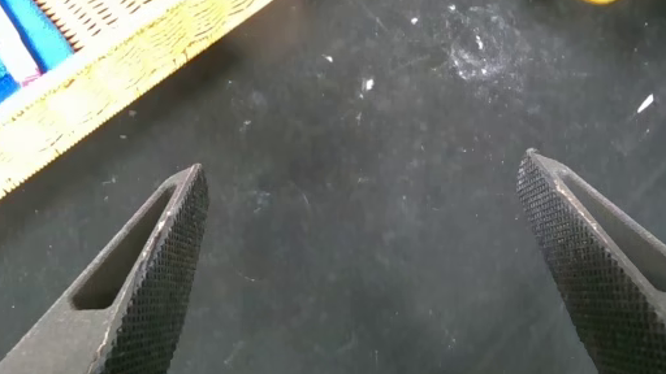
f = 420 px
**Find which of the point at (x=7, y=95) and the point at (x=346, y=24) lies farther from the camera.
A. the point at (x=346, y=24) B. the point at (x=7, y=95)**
A. the point at (x=346, y=24)

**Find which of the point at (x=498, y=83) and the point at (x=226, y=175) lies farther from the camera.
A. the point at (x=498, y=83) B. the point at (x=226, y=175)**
A. the point at (x=498, y=83)

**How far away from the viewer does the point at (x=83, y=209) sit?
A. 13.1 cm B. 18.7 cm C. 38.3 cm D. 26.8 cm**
D. 26.8 cm

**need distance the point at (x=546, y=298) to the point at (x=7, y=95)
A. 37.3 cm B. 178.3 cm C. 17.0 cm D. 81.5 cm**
A. 37.3 cm

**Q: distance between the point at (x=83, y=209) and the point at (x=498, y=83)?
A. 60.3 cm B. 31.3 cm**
B. 31.3 cm

